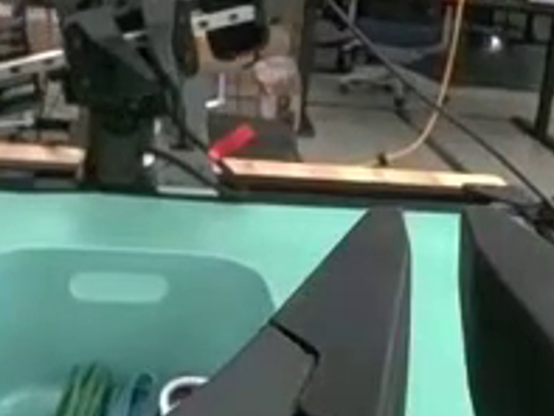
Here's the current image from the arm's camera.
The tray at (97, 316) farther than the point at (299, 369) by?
41.1cm
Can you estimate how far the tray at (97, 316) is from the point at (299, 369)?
42.3cm
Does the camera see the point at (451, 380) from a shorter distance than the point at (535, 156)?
Yes
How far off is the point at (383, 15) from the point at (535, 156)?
93.8cm
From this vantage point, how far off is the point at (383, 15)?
404.2cm
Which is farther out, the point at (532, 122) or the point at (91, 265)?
The point at (532, 122)
